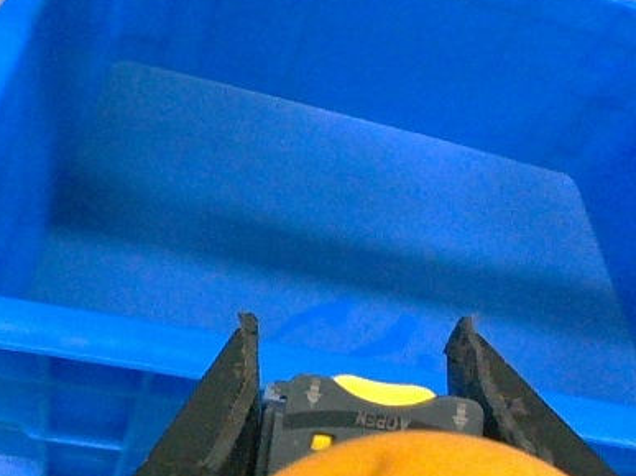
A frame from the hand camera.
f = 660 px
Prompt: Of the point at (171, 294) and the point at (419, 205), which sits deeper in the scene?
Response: the point at (419, 205)

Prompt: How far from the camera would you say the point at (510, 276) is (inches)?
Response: 18.8 inches

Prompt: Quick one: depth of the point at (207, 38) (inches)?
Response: 17.7 inches

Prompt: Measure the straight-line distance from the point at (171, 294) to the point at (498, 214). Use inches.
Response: 10.3 inches

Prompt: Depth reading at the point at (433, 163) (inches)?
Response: 20.3 inches

